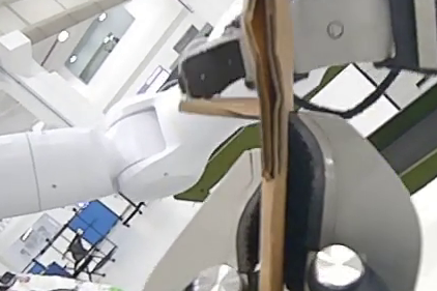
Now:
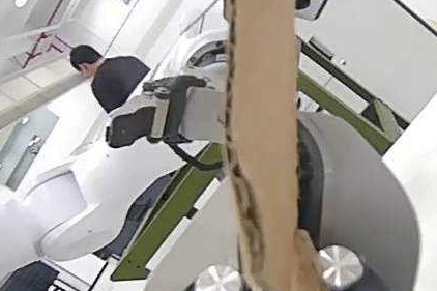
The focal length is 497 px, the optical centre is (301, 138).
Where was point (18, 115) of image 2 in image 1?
[96, 11]
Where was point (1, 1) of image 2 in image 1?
out of view
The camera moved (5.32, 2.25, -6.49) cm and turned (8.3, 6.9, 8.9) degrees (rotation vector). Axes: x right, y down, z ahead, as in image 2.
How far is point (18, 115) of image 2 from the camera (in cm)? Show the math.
In image 1: (96, 11)
Lens distortion: too large to triangulate
Estimated depth ≈ 620.5 cm
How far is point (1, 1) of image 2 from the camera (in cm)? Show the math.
In image 1: out of view, so can't triangulate
Estimated depth ≈ 620.1 cm
